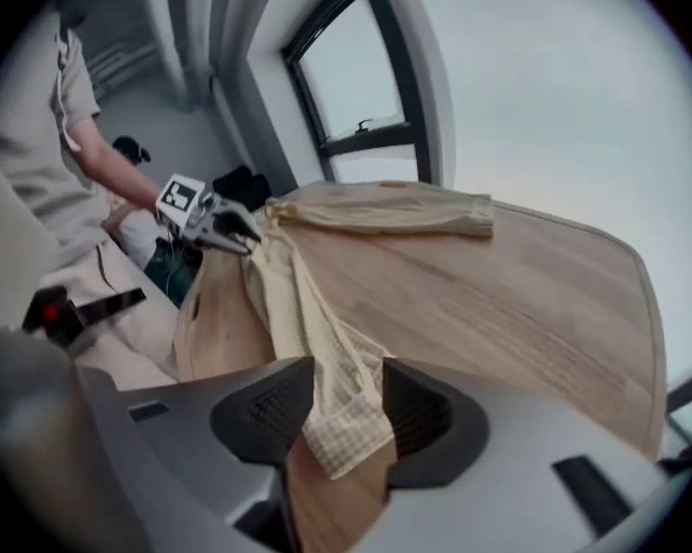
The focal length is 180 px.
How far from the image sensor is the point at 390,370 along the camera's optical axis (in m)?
0.096

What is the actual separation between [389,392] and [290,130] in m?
1.533

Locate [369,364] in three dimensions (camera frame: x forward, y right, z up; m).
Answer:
(0.162, 0.023, -0.087)

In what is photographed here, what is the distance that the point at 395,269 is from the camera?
9.93 inches

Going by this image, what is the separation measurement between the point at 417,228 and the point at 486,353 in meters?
0.232

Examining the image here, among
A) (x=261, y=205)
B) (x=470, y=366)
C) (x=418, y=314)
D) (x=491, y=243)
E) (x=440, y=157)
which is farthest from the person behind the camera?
(x=261, y=205)

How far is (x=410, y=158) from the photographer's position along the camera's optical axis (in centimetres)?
75.9

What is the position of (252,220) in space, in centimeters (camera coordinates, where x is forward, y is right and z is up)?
(31.5, -18.6, 11.0)

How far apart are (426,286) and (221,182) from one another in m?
1.683

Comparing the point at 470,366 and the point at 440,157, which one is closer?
the point at 470,366

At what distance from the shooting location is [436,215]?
1.076 ft

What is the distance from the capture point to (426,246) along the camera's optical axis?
27.0cm

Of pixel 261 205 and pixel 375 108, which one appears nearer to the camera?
pixel 375 108

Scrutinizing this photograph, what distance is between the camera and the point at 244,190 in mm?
1255

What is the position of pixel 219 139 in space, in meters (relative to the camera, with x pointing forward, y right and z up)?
(1.427, -1.457, 1.566)

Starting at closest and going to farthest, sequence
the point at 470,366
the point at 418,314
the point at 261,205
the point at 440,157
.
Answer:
the point at 470,366 < the point at 418,314 < the point at 440,157 < the point at 261,205

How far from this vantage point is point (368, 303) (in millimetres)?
221

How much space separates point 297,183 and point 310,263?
3.970ft

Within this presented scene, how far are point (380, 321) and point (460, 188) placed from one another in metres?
0.830

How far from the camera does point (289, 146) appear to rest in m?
1.082

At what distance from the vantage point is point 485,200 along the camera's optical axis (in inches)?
12.48

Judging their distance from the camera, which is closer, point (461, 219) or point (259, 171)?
point (461, 219)

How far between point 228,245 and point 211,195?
0.104 meters
